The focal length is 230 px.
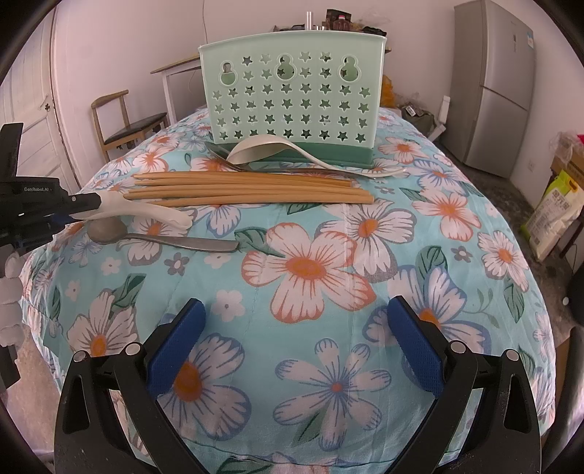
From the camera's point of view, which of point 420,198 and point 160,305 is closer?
point 160,305

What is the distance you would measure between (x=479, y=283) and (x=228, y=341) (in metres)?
0.150

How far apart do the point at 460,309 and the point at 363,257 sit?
0.067 meters

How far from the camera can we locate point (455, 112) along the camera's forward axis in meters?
1.385

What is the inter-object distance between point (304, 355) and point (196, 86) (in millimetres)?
2527

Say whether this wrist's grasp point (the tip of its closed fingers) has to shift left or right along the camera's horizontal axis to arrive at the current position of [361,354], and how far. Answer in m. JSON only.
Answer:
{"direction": "right", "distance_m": 0.027}

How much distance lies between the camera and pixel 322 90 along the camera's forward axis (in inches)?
6.94

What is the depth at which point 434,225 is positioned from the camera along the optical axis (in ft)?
0.483

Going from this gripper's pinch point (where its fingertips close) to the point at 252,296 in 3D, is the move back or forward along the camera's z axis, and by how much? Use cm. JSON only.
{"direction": "back", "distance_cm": 2.1}

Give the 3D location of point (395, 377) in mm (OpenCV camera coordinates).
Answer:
(41, 59, 76)

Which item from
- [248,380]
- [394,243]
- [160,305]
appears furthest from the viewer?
[394,243]

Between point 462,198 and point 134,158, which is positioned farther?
point 134,158

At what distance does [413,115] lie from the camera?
1488 mm

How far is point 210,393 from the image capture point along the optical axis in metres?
0.073

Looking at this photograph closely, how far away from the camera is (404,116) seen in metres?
1.505

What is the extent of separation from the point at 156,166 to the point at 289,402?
27.5 centimetres

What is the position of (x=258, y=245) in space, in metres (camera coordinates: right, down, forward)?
(-0.024, 0.004, 0.134)

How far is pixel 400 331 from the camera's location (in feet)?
0.277

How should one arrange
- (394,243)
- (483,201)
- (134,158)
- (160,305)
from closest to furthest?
(160,305) → (394,243) → (483,201) → (134,158)

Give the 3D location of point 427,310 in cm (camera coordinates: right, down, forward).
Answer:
(6.7, 3.7, 9.9)

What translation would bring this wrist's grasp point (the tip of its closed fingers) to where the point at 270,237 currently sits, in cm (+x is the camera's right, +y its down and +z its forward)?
(-1.8, -3.8, 1.0)

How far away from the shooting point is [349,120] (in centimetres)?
19.2

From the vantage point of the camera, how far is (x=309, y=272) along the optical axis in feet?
0.393

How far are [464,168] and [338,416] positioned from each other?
1998 millimetres

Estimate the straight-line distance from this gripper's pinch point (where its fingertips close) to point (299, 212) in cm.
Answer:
6.3

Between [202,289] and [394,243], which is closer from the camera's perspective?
[202,289]

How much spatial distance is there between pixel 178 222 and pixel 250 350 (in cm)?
10.6
